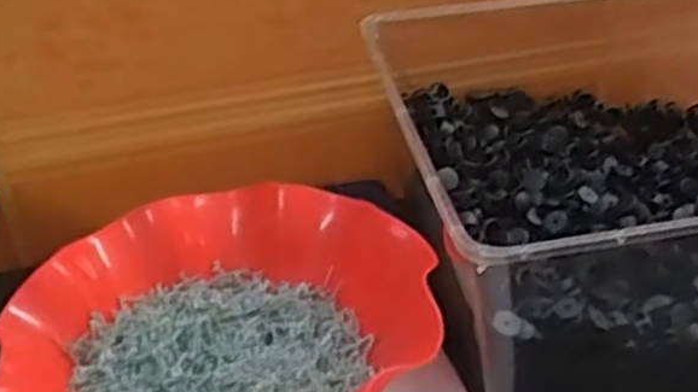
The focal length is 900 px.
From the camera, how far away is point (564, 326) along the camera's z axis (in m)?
0.43

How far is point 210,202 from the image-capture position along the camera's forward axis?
0.58 meters

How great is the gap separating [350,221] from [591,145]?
0.23m

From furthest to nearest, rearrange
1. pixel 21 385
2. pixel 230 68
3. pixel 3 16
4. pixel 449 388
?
1. pixel 230 68
2. pixel 3 16
3. pixel 449 388
4. pixel 21 385

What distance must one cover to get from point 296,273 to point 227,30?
0.19m

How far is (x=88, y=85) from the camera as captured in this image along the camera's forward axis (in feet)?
2.11

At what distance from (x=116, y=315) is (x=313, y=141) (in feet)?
0.70

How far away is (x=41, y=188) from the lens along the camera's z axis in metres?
0.66

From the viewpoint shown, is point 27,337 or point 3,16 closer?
point 27,337

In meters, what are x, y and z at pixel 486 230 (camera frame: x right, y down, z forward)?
(0.087, 0.022, 0.567)

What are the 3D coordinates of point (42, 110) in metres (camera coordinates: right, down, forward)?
(-0.206, -0.058, 0.638)

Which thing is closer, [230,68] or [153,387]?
[153,387]

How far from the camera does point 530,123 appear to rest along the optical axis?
665 mm

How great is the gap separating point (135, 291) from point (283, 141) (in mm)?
179

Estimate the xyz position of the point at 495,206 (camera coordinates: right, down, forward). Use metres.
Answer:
(0.097, 0.007, 0.585)

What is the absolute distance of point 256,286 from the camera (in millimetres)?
566

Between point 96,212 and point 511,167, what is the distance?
0.30 m

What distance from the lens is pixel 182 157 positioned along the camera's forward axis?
686 mm

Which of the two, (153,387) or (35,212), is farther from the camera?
(35,212)

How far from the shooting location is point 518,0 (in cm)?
66.4

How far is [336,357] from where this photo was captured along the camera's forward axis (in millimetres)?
505

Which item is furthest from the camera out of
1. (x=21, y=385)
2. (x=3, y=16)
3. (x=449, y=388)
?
(x=3, y=16)

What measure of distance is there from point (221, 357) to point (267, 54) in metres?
0.24
